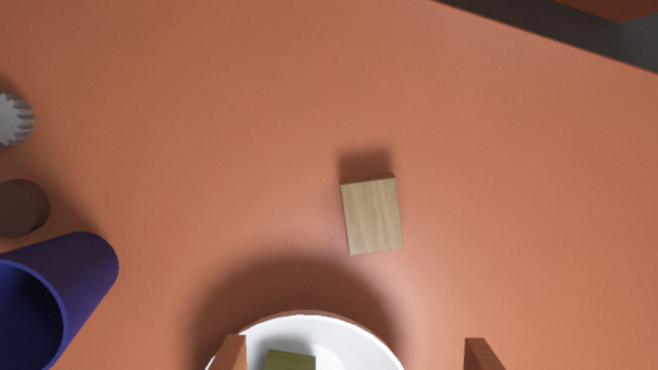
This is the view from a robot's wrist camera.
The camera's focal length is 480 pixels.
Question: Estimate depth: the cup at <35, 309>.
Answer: That's 37.8 cm.

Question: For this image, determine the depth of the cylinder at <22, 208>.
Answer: That's 38.3 cm.

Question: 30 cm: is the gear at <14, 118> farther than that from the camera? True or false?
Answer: true

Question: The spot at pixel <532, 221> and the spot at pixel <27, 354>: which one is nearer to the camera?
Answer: The spot at pixel <27, 354>, by the look of it.

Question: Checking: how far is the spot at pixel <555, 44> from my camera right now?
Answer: 38.9 cm or so.

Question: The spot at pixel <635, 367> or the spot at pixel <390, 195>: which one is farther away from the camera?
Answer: The spot at pixel <635, 367> is the more distant one.

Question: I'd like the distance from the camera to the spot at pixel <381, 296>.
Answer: I'd estimate 42.4 cm.

